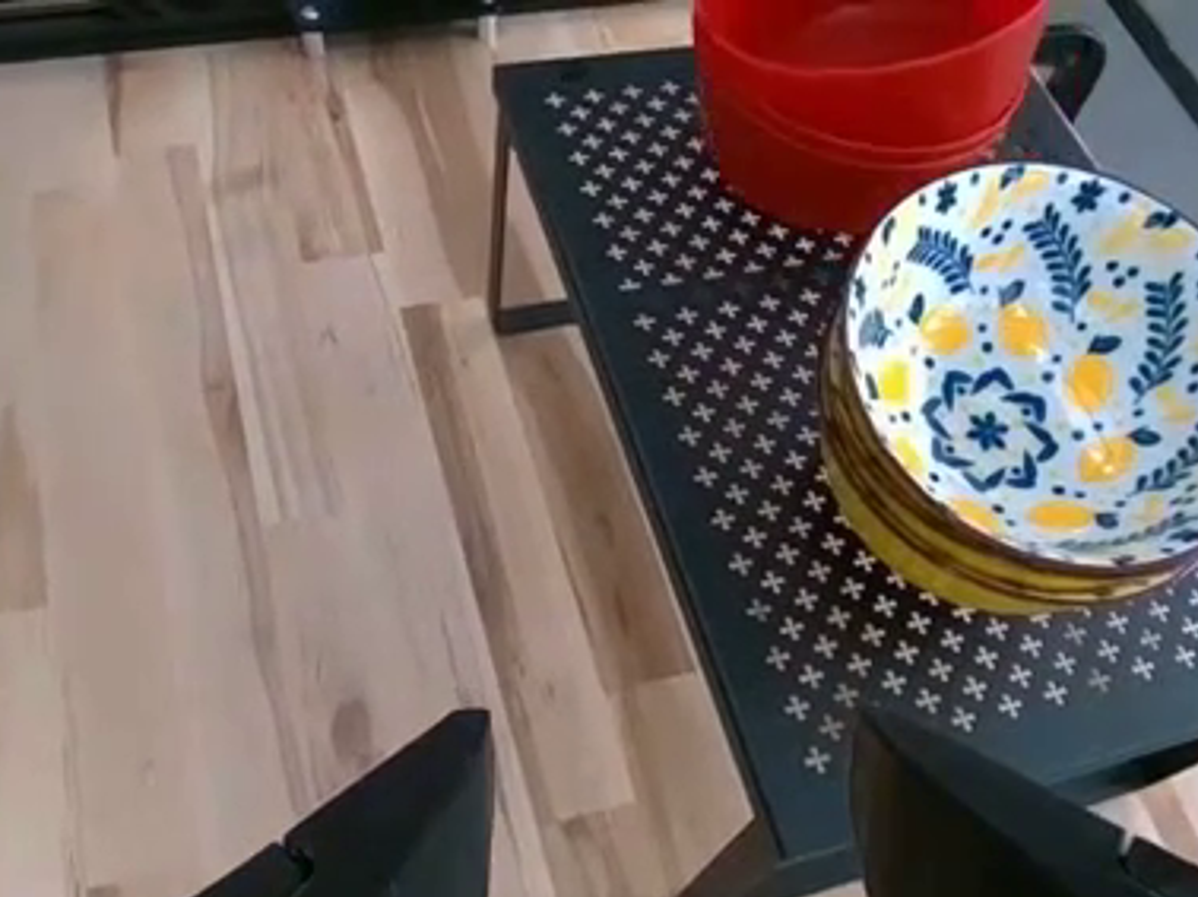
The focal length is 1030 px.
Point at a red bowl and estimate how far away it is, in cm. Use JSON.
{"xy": [895, 74], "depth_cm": 32.9}
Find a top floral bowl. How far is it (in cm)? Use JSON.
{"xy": [1056, 328], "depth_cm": 31.1}
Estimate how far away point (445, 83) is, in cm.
62.2
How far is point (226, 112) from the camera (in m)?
0.59
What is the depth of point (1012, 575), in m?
0.25
